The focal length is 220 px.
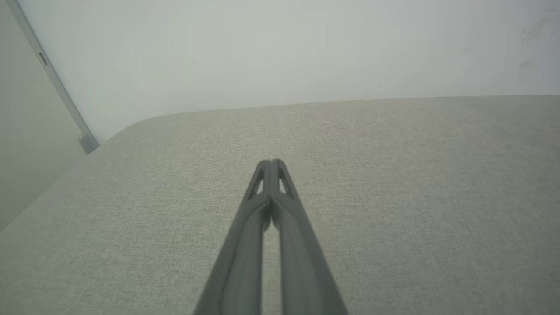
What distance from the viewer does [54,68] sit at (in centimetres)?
64.0

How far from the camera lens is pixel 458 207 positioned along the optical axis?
0.696ft

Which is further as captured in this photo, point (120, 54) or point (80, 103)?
point (80, 103)

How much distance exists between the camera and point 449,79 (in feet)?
2.072

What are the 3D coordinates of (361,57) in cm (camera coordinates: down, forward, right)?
(-27.0, 60.7, 23.5)

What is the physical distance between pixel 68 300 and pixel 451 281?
1.084 feet

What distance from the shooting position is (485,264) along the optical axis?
0.561ft

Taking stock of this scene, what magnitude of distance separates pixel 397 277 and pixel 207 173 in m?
0.238

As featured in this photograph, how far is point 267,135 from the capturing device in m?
0.356

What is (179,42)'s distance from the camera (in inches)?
23.44

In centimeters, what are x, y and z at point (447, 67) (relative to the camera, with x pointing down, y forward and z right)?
(-24.8, 61.2, 49.9)

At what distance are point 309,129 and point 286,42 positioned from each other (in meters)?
0.353

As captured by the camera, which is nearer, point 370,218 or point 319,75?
point 370,218

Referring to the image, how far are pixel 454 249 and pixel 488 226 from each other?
4.8 cm

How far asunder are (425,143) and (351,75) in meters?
0.400

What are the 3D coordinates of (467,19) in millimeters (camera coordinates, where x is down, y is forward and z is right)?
(-355, 543, 507)

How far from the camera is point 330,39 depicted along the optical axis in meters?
0.582

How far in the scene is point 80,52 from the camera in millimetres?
613

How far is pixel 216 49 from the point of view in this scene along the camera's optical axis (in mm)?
606

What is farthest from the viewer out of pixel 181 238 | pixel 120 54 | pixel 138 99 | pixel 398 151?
pixel 138 99

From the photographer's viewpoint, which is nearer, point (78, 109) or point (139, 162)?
point (139, 162)

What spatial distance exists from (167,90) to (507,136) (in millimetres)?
813

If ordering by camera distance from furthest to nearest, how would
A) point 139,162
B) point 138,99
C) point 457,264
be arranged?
1. point 138,99
2. point 139,162
3. point 457,264
